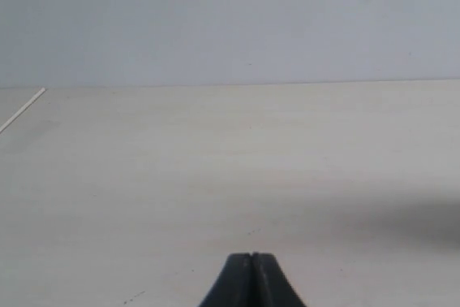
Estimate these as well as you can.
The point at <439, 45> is 6 cm above the tabletop.
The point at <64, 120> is 0 cm above the tabletop.
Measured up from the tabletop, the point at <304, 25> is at 9 cm.
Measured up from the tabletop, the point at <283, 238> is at 0 cm.
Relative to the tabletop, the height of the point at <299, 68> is 3 cm.
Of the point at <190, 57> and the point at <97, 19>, the point at <190, 57> is lower.
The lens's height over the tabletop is 26 cm.
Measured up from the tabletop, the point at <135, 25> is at 10 cm.
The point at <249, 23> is 10 cm above the tabletop.
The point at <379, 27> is 8 cm above the tabletop.
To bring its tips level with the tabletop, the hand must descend 17 cm.
